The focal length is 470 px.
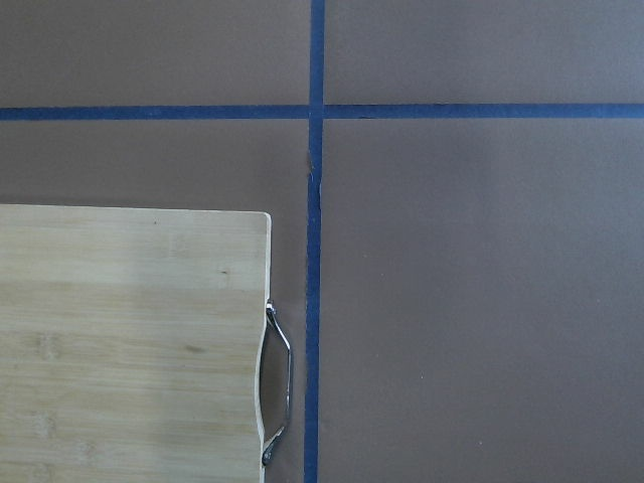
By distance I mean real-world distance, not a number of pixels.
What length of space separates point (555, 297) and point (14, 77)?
1.426 ft

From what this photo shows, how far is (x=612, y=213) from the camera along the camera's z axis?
1.079 ft

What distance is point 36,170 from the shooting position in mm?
353

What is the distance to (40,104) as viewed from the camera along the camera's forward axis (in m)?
0.35

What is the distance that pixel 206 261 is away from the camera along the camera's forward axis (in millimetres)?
331

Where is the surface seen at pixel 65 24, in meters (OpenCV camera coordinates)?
(-0.195, -0.163, 0.351)

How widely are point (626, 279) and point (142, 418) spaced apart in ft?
1.18

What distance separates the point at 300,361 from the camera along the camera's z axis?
34.1cm

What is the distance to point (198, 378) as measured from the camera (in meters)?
0.33

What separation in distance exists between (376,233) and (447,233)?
0.05 metres

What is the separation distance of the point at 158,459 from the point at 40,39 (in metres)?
0.33

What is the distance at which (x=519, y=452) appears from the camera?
1.093ft

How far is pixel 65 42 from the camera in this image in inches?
13.83

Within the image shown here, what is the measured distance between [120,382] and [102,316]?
0.162 ft

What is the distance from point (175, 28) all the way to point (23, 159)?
0.500 ft

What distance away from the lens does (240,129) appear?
13.53 inches

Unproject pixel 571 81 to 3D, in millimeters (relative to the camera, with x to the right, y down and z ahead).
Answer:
(176, -113, 329)

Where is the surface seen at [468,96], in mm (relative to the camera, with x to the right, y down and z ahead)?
(104, -103, 334)
